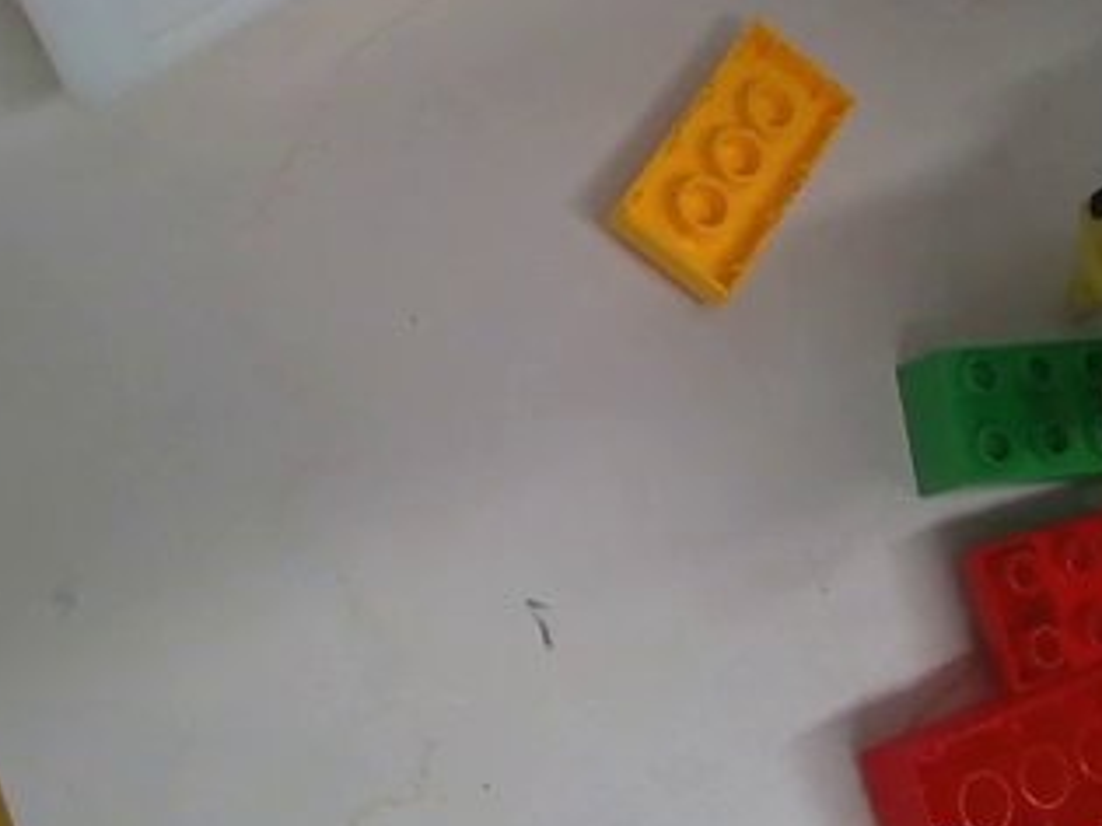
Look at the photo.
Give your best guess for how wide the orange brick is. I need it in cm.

3.2 centimeters.

